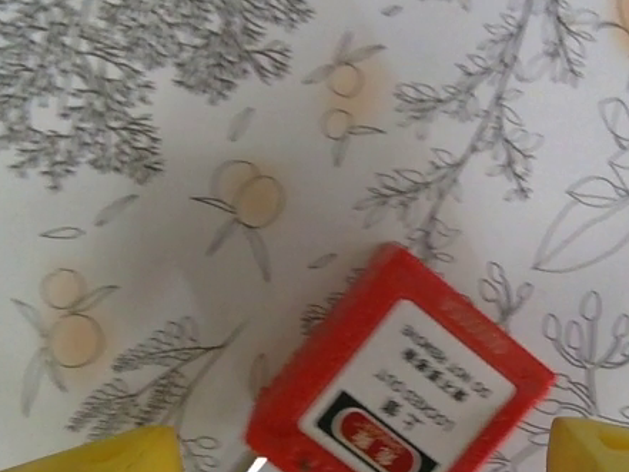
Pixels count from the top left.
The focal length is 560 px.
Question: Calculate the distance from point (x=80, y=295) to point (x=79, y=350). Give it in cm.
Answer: 1.1

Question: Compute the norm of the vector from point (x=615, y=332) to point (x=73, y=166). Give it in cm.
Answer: 12.0

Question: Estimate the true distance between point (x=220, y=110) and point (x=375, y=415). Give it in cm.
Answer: 6.7

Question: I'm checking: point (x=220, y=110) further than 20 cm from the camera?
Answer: no

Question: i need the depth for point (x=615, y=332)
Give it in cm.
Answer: 11.7

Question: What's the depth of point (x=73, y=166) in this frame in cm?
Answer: 11.6

